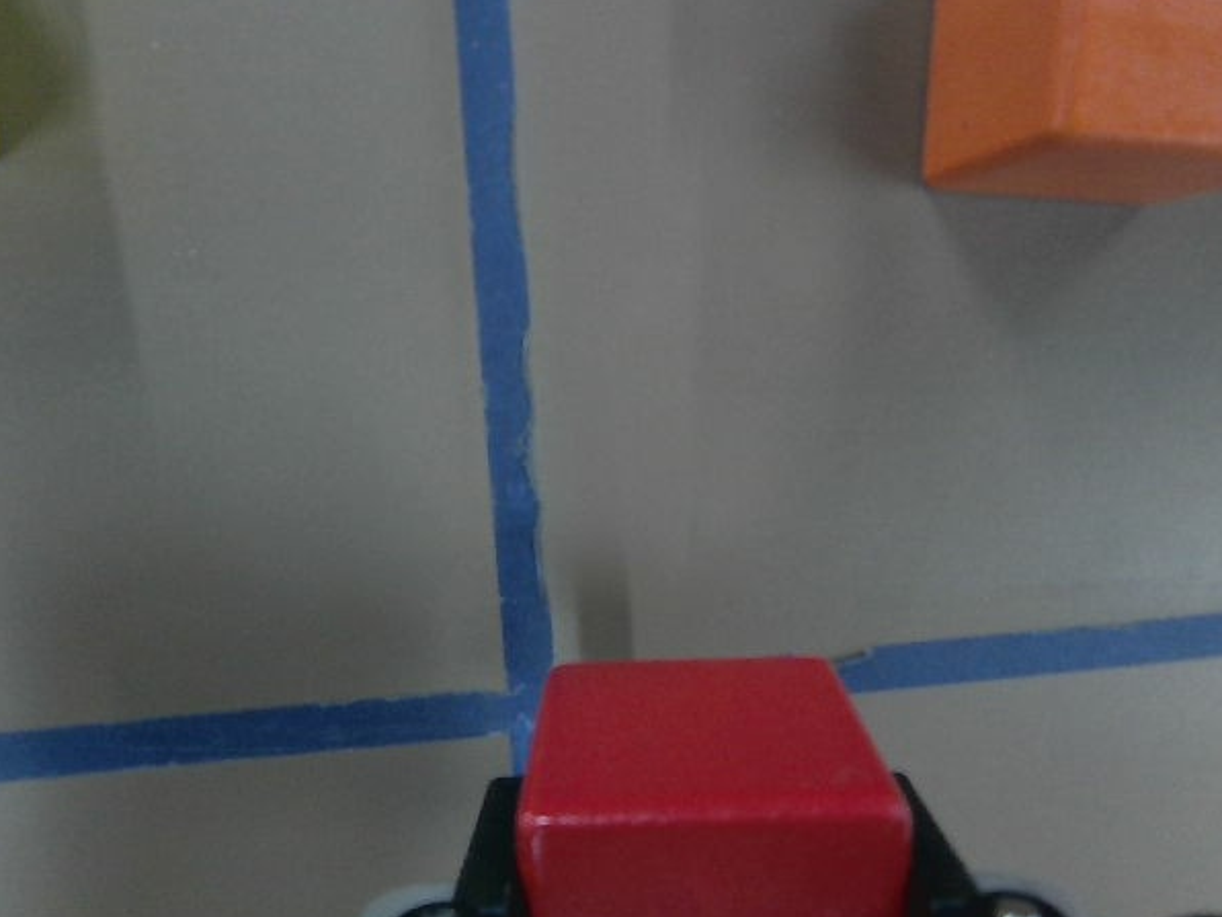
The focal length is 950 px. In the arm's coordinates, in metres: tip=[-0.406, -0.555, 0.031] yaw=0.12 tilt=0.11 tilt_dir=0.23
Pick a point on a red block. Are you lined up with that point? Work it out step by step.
Red block: pixel (718, 819)
Spot straight below the gripper: (694, 827)
Error right in the picture ≈ -0.003 m
Error up in the picture ≈ 0.016 m
Picture right, in the arm's axes = (cos(yaw), sin(yaw)) = (cos(0.12), sin(0.12)) = (0.993, 0.120)
Picture up, in the arm's axes = (-sin(yaw), cos(yaw)) = (-0.120, 0.993)
Move = error right × picture right + error up × picture up = -0.003 × (0.993, 0.120) + 0.016 × (-0.120, 0.993) = (-0.005, 0.016) m
Target = tip + move = (-0.406, -0.555) + (-0.005, 0.016) = (-0.411, -0.539) m
Distance to move = √((-0.005)² + 0.016²) = 0.017 m
Lined up (within 0.02 m)? 0.017 < 0.02, so yes
